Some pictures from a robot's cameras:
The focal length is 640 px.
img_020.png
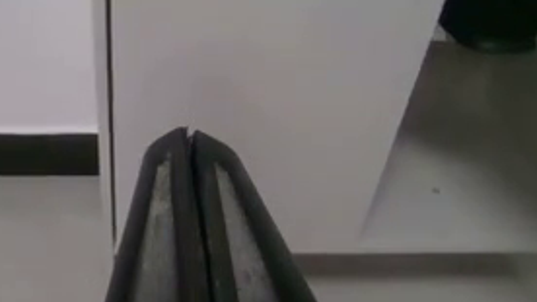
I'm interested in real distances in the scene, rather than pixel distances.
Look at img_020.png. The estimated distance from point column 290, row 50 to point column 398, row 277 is 17in.
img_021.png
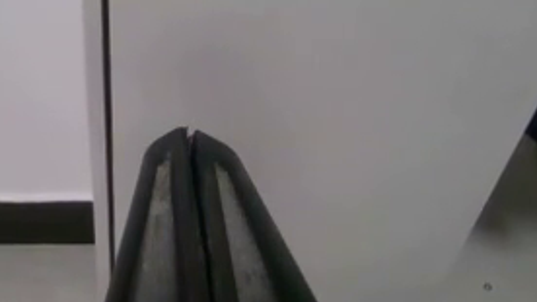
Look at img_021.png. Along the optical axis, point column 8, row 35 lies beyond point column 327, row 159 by 9in.
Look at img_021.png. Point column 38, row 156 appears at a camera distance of 30in.
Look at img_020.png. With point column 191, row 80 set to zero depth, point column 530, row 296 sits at 14in.
